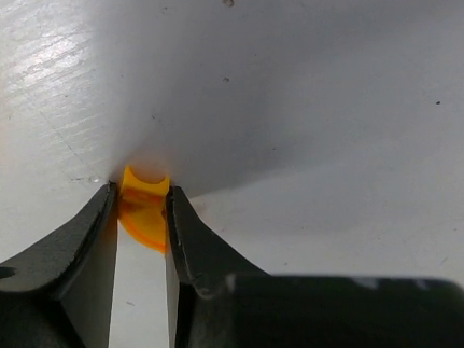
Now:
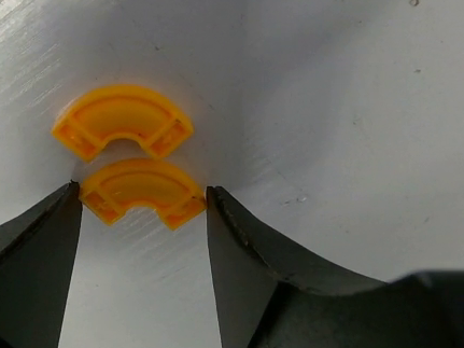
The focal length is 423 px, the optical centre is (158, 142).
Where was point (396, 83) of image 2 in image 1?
[202, 87]
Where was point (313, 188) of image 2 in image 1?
[106, 171]
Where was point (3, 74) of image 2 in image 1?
out of view
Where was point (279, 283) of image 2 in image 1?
on the gripper
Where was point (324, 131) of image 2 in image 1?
[119, 118]
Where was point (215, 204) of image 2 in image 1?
on the gripper
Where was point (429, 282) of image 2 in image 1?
on the gripper
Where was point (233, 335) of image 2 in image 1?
on the gripper
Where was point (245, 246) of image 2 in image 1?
on the gripper
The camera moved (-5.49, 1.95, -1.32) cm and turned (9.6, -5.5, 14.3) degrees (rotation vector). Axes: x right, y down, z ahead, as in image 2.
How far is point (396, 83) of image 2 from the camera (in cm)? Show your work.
In image 1: (202, 87)
Lens distortion: small
Without the rotation = (202, 87) rotated by (-9.6, 5.5, -14.3) degrees = (236, 143)
Disparity in x = 236 - 396 = -160 px
Pixels from centre = 236 - 158 = 78 px
Depth = (focal length * move right - pixels from centre * move ahead) / disparity = (423 * (-5.49) - 78 * (-1.32)) / (-160) = (-2322.27 - (-102.96)) / (-160) = -2219.31 / (-160) = 13.9 cm
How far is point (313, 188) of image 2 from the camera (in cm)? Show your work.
In image 1: (106, 171)
Lens distortion: small
Without the rotation = (106, 171) rotated by (-9.6, 5.5, -14.3) degrees = (164, 250)
Disparity in x = 164 - 313 = -149 px
Pixels from centre = 164 - 158 = 6 px
Depth = (focal length * move right - pixels from centre * move ahead) / disparity = (423 * (-5.49) - 6 * (-1.32)) / (-149) = (-2322.27 - (-7.92)) / (-149) = -2314.35 / (-149) = 15.5 cm
